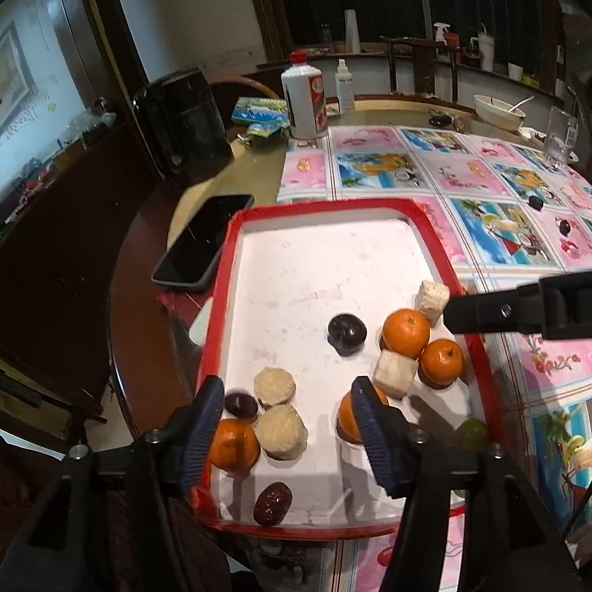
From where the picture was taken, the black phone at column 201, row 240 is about 12.6 inches away.
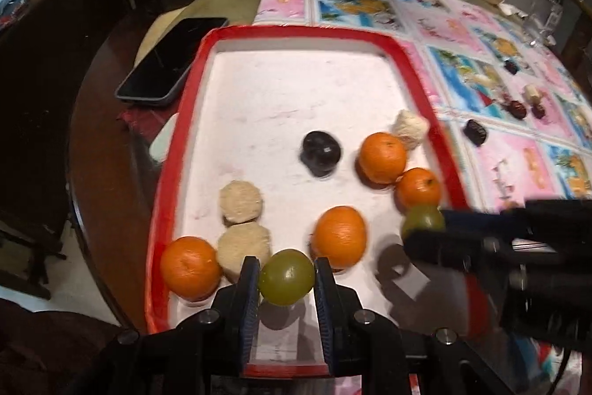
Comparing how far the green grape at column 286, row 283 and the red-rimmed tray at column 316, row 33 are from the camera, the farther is the red-rimmed tray.
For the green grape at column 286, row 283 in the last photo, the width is 1.0 inches.
